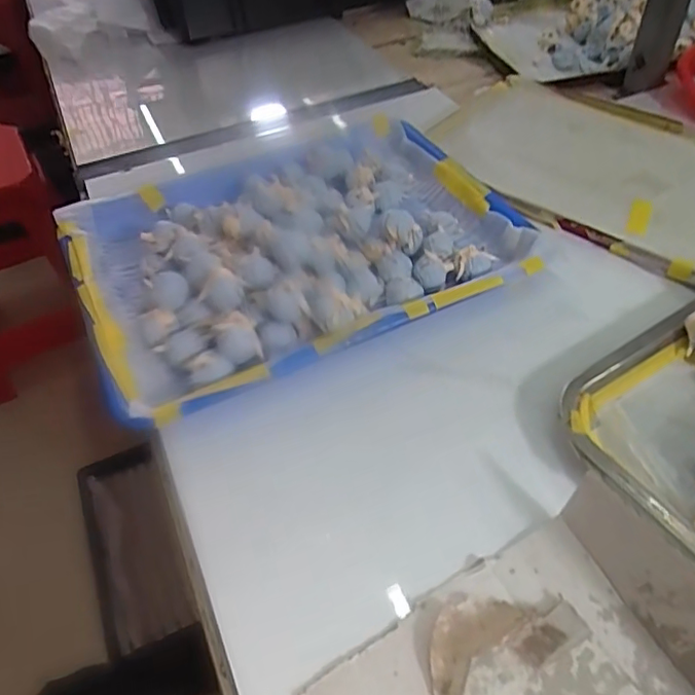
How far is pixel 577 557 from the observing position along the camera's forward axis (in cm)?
30.5

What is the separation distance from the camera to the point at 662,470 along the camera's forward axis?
13.18 inches

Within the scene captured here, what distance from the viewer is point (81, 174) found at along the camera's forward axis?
578mm

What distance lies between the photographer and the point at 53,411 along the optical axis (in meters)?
1.49

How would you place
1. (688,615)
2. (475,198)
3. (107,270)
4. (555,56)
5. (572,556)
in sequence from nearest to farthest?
(688,615)
(572,556)
(107,270)
(475,198)
(555,56)

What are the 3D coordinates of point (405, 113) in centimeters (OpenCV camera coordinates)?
(6.0, -24.4, 60.6)

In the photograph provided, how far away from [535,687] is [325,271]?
0.928ft

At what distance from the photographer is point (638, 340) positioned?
1.265ft

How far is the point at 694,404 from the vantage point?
37.0 cm

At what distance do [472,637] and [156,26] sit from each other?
3.045 ft

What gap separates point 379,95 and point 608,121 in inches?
10.10

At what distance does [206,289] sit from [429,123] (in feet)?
1.10

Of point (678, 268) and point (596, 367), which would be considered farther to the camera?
point (678, 268)

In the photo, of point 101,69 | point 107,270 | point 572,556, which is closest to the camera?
point 572,556

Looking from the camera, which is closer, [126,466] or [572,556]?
[572,556]

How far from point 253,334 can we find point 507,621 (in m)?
0.22

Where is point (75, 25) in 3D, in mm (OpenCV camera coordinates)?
(-429, -509, 919)

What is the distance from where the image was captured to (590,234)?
48.5 centimetres

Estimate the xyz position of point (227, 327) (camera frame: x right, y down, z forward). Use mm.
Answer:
(-77, -13, 376)

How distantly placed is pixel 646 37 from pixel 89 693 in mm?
802

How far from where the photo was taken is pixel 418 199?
0.50 m

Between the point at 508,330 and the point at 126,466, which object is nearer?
the point at 508,330

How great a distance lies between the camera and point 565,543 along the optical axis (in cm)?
31.0
